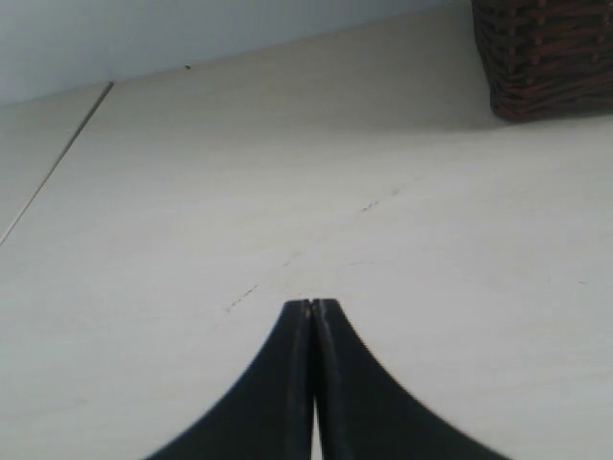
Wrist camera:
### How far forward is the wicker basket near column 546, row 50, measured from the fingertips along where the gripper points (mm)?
268

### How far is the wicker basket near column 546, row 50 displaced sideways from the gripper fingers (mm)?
right 176

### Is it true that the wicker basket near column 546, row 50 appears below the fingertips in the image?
no

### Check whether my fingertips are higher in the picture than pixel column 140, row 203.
no

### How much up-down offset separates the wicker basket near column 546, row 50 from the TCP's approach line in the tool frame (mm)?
up 58

